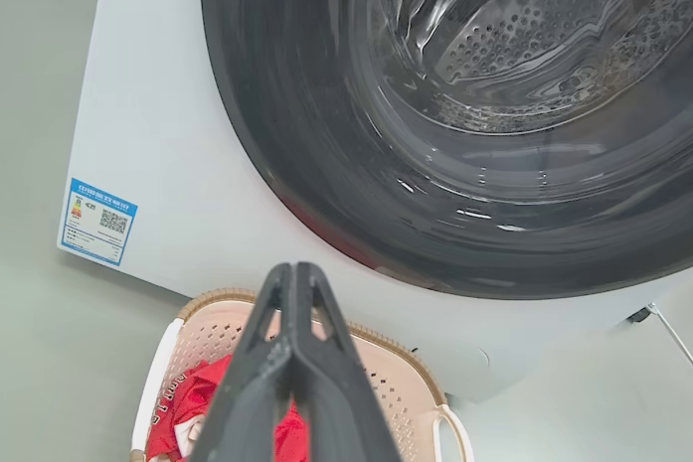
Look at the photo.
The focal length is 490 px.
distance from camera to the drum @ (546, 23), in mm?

approx. 360 millimetres

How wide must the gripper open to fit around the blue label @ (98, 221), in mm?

approx. 72 millimetres

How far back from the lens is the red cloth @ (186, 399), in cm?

approx. 48.5 centimetres

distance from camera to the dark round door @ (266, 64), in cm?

approx. 35.4 centimetres

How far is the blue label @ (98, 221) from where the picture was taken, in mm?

approx. 523 millimetres

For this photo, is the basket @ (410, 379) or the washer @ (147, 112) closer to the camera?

the washer

